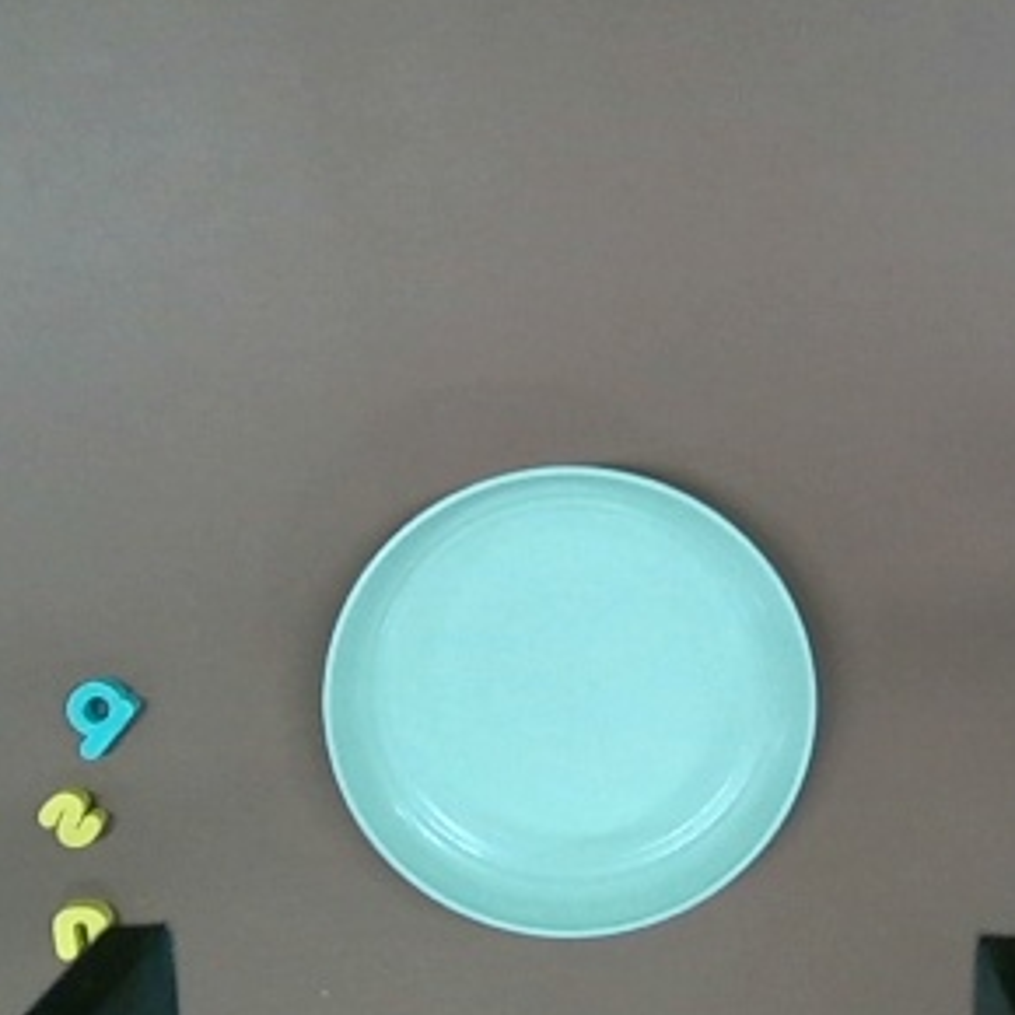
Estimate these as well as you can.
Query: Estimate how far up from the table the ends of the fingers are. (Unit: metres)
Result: 0.396 metres.
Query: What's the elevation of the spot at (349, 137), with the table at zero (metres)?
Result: 0.000 metres.
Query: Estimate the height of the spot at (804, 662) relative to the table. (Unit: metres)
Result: 0.024 metres.
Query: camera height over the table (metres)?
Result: 0.548 metres.
